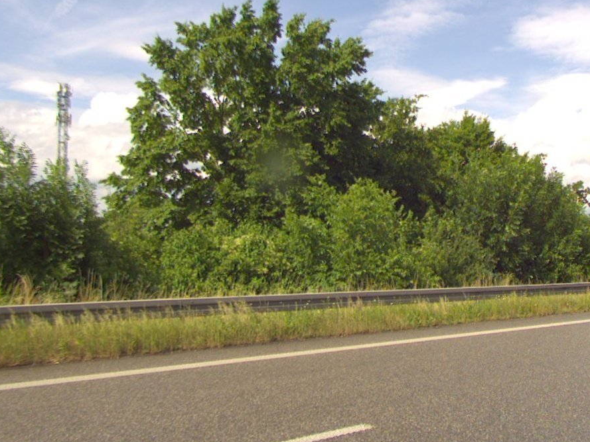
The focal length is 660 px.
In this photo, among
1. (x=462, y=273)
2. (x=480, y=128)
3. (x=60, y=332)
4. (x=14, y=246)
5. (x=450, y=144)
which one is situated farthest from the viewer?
(x=480, y=128)

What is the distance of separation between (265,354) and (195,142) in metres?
14.5

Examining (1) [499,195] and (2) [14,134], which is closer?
(2) [14,134]

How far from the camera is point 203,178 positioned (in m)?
23.6

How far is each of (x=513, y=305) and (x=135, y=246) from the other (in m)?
9.38

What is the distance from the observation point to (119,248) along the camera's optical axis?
1431 cm

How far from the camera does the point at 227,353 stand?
32.3 ft

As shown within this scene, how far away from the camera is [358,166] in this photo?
87.4 feet

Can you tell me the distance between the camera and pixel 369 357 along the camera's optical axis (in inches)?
364

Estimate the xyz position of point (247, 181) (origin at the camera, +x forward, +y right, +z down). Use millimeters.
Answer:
(21827, -1530, -1224)

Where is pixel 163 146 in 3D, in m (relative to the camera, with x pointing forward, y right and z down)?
(21.91, -4.22, -2.31)

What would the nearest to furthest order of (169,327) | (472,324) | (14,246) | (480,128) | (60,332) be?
(60,332) < (169,327) < (14,246) < (472,324) < (480,128)

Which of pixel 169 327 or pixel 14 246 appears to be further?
pixel 14 246

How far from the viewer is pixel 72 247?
12.9 metres

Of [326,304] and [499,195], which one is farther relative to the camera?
[499,195]

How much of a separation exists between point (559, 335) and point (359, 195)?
7453 mm

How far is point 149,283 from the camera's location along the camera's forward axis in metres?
14.4

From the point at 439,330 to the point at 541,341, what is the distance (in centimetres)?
227

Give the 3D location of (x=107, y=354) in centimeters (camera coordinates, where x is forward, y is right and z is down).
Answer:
(965, -268, 185)

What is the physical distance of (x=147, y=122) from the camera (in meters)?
23.6

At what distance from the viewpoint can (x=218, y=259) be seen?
1587 cm

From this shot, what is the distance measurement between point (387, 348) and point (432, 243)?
31.6ft

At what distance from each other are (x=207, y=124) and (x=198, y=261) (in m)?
10.0
